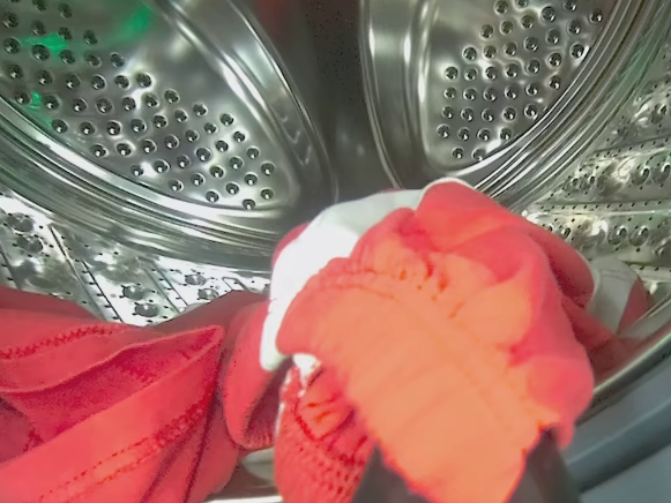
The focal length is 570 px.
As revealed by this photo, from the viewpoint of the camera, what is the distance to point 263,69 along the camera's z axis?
0.396 meters

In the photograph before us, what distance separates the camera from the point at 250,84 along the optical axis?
1.301 ft

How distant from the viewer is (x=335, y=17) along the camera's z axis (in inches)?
14.79

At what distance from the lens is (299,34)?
0.385 metres

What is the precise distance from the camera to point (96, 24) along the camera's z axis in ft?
1.229

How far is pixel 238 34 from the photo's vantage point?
38.9cm
